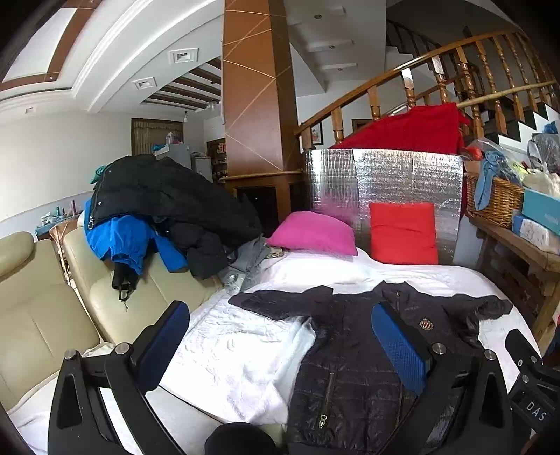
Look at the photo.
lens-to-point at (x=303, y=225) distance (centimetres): 95.1
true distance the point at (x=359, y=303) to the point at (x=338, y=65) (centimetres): 414.0
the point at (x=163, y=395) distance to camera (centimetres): 37.3
